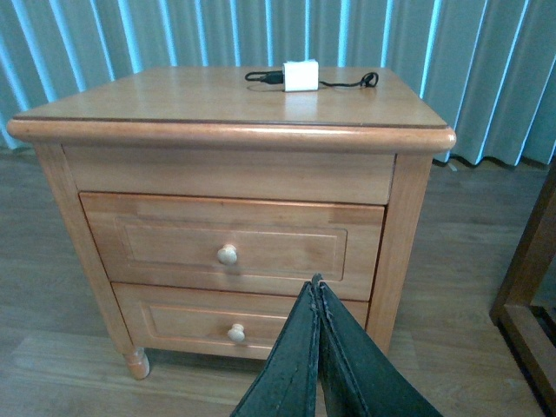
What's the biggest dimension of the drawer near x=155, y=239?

roughly 36.7 cm

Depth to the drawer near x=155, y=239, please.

roughly 45.0 cm

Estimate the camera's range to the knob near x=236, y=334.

roughly 51.0 cm

